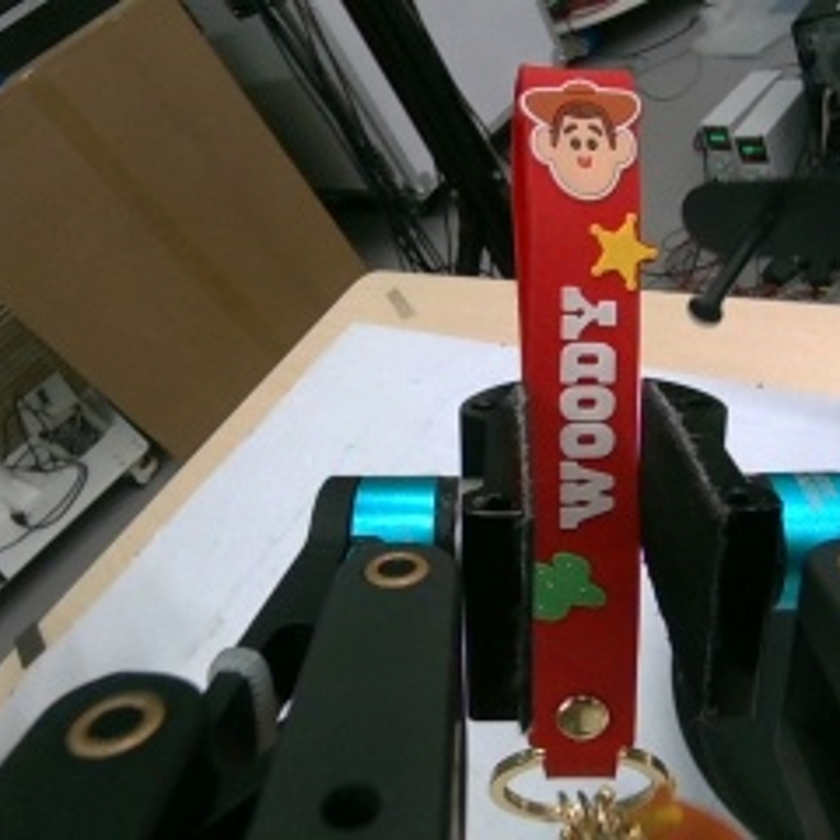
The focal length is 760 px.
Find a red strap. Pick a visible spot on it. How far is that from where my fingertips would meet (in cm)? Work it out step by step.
Where the fingertips would meet: pixel (566, 463), depth ≈ 11.2 cm
Red strap: pixel (575, 169), depth ≈ 9.1 cm
Forward = object depth - fingertip depth = 9.1 - 11.2 = -2.1 cm
Right of the fingertips ≈ -0.1 cm
Down from the fingertips ≈ -3.6 cm
Straight-line distance = √(forward² + right² + down²) = √((-2.1)² + (-0.1)² + (-3.6)²) = 4.2 cm
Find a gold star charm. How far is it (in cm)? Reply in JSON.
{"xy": [628, 253], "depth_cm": 9.3}
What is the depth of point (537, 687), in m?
0.107
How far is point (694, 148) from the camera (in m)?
1.887
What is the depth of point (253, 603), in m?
0.483
